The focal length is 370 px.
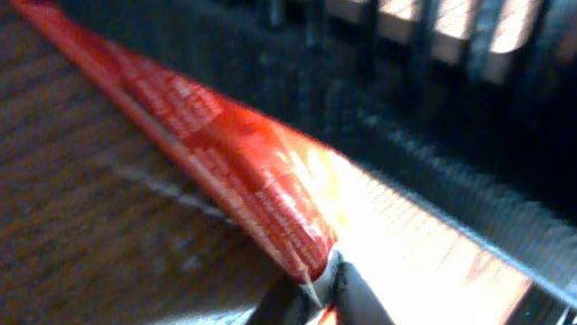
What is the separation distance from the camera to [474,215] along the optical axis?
3.6cm

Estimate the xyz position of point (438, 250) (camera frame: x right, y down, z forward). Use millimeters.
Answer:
(65, 38, 155)

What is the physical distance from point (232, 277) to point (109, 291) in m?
0.026

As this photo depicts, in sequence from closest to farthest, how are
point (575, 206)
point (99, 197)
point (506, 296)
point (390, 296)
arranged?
point (575, 206), point (99, 197), point (390, 296), point (506, 296)

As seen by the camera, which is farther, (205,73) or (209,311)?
(209,311)

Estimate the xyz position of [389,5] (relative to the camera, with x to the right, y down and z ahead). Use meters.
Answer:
(0.023, -0.037, 0.083)

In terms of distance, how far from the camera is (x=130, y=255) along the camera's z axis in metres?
0.066

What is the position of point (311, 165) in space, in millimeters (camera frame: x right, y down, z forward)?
(5, 1, 80)

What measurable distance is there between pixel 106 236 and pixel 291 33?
0.046m

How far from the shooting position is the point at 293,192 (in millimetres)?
74

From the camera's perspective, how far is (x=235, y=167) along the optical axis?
65 mm

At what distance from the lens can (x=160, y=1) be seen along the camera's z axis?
38 mm

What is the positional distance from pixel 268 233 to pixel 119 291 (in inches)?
1.09

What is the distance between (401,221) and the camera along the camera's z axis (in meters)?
0.124

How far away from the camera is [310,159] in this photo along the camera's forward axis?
7.9 centimetres

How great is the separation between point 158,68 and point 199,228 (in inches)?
1.29

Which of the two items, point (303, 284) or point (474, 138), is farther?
point (303, 284)

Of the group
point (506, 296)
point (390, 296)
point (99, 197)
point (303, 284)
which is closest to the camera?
point (99, 197)

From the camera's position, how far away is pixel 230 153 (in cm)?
6.4

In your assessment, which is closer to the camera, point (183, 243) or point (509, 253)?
point (509, 253)

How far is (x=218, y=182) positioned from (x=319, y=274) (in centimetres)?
3.3

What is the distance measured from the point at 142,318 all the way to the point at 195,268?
0.013 m

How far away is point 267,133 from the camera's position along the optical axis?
0.068 meters
